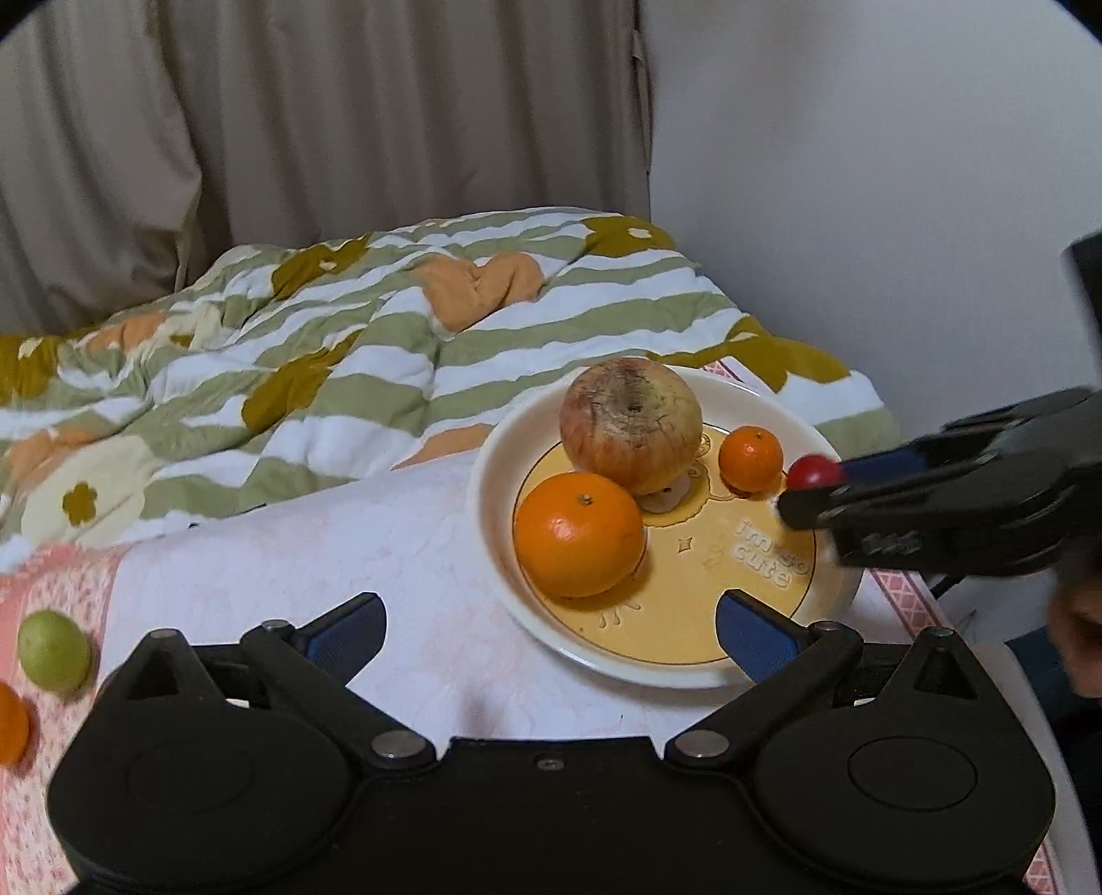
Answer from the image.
Tell me the move, in the camera's own directions (left/right, up/down, forward/back), that brings the white bowl at (525, 433) to where the mandarin at (579, 535) is. In cm, please. Positive means right and down and forward. Return JSON. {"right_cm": 2.6, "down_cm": 5.0, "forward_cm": -7.2}
Is the mandarin too wide for the fingers, given they open to 7 cm? Return JSON. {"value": false}
